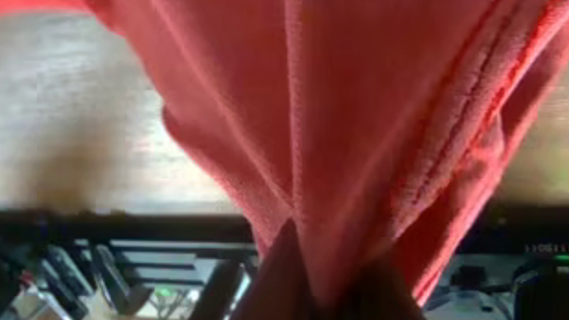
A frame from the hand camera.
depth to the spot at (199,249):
49.1 cm
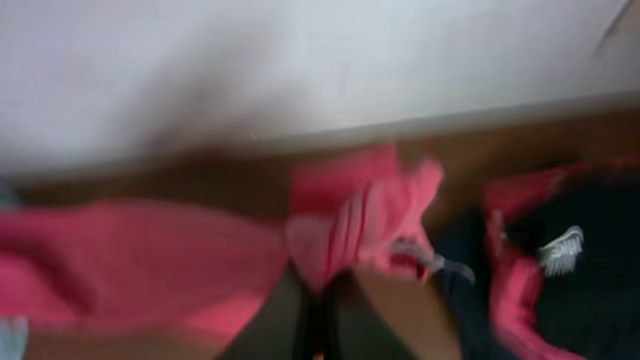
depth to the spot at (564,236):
31.3 cm
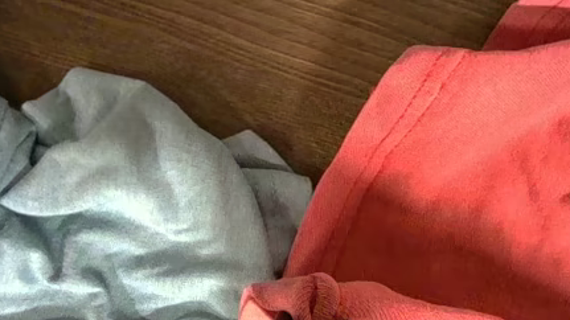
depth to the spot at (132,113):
16.3 cm
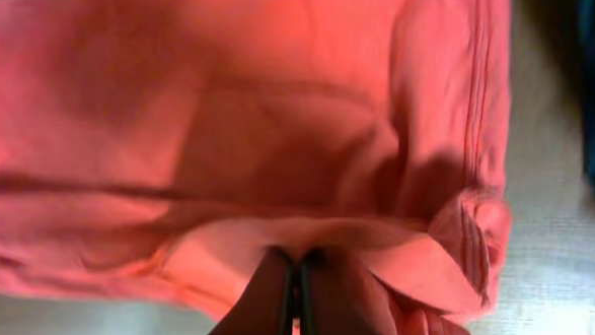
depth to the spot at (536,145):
19.8 cm
